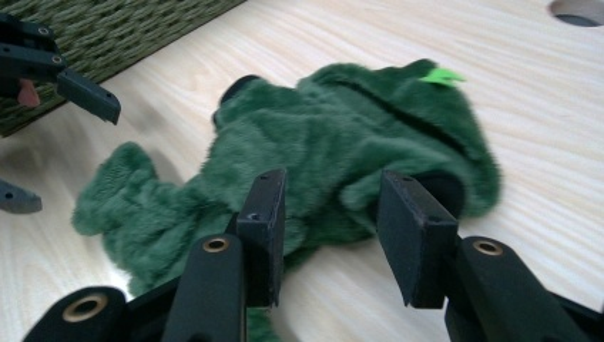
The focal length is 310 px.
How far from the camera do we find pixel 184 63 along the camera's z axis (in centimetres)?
30.3

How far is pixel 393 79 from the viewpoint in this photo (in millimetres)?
200

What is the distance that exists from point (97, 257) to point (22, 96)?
12.3 centimetres

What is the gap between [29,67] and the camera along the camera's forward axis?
0.645ft

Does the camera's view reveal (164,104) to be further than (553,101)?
Yes

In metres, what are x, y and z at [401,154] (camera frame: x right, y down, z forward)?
(0.047, -0.008, 0.146)

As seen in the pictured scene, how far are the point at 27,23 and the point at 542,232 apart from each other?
0.340m

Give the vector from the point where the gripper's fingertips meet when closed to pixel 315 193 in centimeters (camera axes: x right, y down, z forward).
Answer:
(-0.2, 0.4, 4.0)

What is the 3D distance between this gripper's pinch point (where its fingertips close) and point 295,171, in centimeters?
4.4

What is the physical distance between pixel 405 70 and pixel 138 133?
0.214m

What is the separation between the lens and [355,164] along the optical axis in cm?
14.9

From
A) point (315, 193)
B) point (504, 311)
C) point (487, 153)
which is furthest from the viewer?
point (487, 153)

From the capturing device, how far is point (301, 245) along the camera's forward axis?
0.166 metres

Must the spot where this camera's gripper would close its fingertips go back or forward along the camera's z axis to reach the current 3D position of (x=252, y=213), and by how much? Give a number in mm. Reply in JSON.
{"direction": "back", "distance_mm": 36}

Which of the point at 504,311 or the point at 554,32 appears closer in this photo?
the point at 504,311

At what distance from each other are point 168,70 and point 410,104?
233 millimetres

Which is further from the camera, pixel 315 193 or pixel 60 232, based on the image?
pixel 60 232

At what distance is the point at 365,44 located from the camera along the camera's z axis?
280 millimetres

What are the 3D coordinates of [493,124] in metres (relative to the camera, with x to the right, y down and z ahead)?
(0.133, -0.032, 0.213)

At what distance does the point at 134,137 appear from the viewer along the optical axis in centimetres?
25.6

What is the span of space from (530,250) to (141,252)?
0.212 meters

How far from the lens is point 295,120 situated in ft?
0.550

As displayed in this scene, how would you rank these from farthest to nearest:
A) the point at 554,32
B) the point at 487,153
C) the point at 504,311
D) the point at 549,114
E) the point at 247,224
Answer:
the point at 554,32 → the point at 549,114 → the point at 487,153 → the point at 247,224 → the point at 504,311

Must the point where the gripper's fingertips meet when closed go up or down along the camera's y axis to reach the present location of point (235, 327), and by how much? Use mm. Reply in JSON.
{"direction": "down", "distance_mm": 18}

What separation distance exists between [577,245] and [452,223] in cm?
14.9

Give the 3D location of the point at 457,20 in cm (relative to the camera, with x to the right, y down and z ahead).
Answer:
(14.4, -13.8, 28.2)

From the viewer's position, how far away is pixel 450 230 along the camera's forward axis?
7.0 cm
